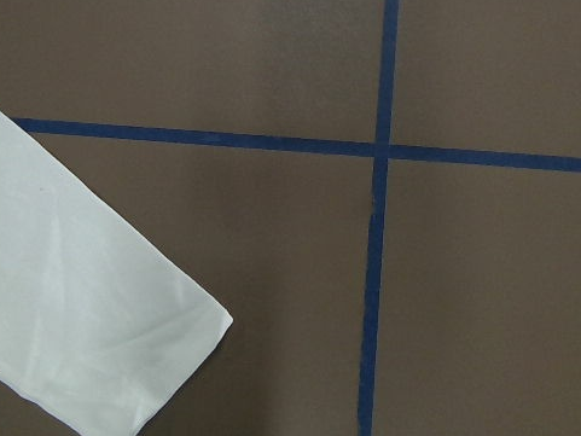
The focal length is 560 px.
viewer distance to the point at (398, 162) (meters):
0.39
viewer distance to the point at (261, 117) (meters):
0.40
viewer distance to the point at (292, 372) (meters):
0.38
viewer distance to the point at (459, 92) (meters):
0.40
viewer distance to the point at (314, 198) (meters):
0.39
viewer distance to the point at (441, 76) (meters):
0.40
